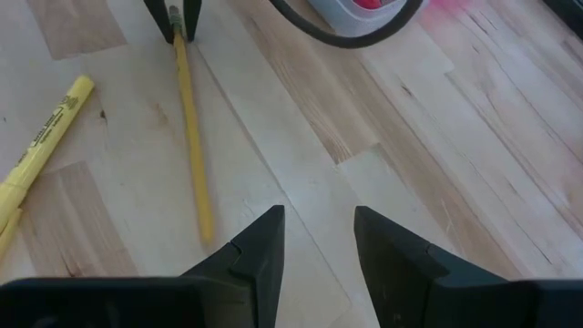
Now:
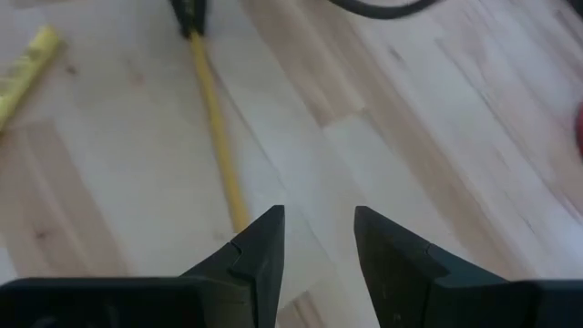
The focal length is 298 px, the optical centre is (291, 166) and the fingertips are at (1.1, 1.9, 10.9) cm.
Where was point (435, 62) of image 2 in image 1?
[446, 95]
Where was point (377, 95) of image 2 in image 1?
[390, 130]
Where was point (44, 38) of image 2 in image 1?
[80, 87]
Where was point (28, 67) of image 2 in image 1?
[66, 114]
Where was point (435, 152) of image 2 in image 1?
[447, 183]
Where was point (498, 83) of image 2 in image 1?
[507, 112]
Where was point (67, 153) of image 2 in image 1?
[98, 194]
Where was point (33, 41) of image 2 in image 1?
[71, 90]
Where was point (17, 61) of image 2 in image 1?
[57, 109]
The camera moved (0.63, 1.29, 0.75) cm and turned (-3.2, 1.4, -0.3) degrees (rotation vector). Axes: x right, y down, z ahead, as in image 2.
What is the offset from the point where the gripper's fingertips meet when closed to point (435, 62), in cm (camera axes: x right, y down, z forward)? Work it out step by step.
Match in image 1: (446, 95)
Lens distortion: small
Without the rotation = (446, 95) rotated by (3.2, -1.4, 0.3) degrees = (439, 79)
Shift in y = 79 − 62 = 17 px
Pixels from centre = 79 − 166 = -87 px
Depth = (focal length × move down − pixels from centre × move ahead) / shift = (298 × 1.29 − (-87) × 0.75) / 17 = (384.42 − (-65.25)) / 17 = 449.67 / 17 = 26.5 cm
Right of the camera ≈ 12.9 cm
Down from the camera ≈ -9.4 cm
Offset = (right, down, depth) − fingertips = (12.9, -9.4, 26.5) − (1.1, 1.9, 10.9) = (11.8, -11.3, 15.6) cm
Would the fingertips close on that exact spot? no
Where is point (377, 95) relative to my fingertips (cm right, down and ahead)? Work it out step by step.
Match in image 1: (390, 130)
Lens distortion: small
Without the rotation = (390, 130) rotated by (3.2, -1.4, 0.3) degrees = (383, 114)
Shift in y = 114 − 95 = 19 px
Pixels from centre = 114 − 166 = -52 px
Depth = (focal length × move down − pixels from centre × move ahead) / shift = (298 × 1.29 − (-52) × 0.75) / 19 = (384.42 − (-39)) / 19 = 423.42 / 19 = 22.3 cm
Right of the camera = (x − centre x) × depth / focal length = (377 − 291) × 22.3 / 298 = 6.4 cm
Down from the camera = (y − centre y) × depth / focal length = (95 − 166) × 22.3 / 298 = -5.3 cm
Offset = (right, down, depth) − fingertips = (6.4, -5.3, 22.3) − (1.1, 1.9, 10.9) = (5.3, -7.2, 11.4) cm
Would the fingertips close on that exact spot? no
